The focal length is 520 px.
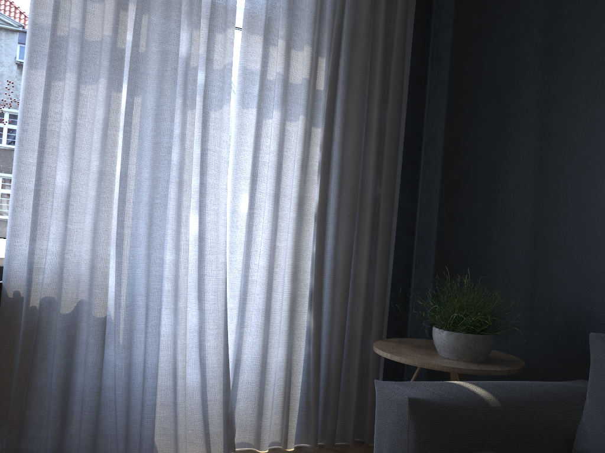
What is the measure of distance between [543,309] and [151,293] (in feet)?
5.43

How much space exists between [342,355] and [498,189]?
111 cm

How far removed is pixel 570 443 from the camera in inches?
63.6

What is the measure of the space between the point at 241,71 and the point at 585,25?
1.48 meters

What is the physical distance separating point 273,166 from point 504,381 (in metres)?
1.41

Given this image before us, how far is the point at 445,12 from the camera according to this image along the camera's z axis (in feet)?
9.78

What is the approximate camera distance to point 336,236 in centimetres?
267

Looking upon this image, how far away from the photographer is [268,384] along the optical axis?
2.49 m

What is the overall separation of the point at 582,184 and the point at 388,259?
3.30 ft

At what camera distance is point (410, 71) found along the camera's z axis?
3.03m

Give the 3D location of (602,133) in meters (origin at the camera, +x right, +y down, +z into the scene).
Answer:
(1.14, -0.39, 1.99)

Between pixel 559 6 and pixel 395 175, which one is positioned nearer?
pixel 559 6

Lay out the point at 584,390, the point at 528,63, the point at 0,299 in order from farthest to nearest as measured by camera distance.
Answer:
the point at 528,63 > the point at 0,299 > the point at 584,390

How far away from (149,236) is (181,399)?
726 millimetres

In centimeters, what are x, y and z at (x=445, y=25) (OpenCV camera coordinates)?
(81, -119, 297)

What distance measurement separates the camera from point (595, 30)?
2059 mm

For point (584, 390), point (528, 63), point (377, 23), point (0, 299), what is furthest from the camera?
point (377, 23)

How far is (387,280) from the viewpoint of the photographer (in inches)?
109

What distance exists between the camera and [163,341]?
2.31 m

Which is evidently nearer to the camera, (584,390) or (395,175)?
(584,390)

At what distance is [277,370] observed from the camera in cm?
256

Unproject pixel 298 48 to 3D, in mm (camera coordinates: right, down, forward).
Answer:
(-21, -903, 2537)

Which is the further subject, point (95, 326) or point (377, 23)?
point (377, 23)
